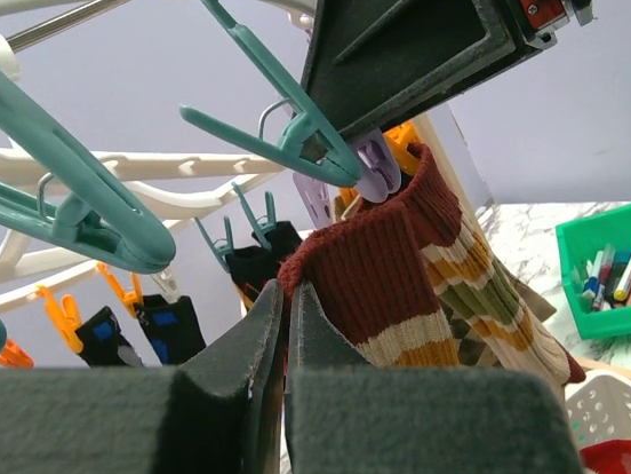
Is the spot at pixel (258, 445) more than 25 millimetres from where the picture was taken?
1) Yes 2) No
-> 1
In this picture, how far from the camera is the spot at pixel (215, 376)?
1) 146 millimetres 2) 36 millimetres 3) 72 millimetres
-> 3
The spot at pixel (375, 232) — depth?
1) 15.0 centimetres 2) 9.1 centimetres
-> 1
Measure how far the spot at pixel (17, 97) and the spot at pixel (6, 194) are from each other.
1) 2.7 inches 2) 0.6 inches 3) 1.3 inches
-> 3
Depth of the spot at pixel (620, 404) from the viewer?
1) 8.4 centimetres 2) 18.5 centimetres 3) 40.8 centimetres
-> 3
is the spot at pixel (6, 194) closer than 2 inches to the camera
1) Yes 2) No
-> 2
